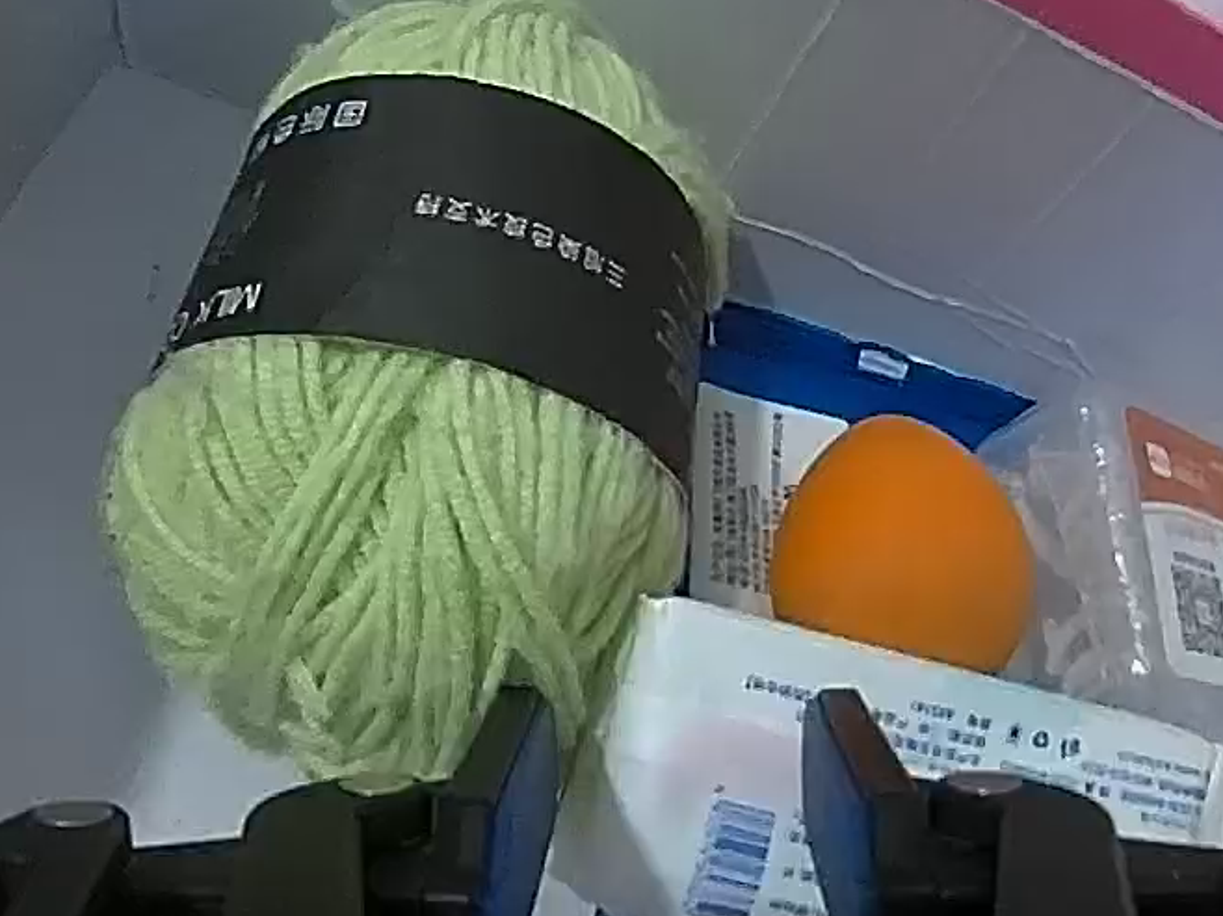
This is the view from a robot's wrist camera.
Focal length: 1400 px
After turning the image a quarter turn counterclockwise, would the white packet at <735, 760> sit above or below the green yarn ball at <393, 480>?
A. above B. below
A.

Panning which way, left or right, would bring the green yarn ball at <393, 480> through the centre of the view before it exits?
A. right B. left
B.

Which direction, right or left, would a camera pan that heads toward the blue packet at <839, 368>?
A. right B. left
A.

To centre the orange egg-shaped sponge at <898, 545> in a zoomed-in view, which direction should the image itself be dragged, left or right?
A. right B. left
B.

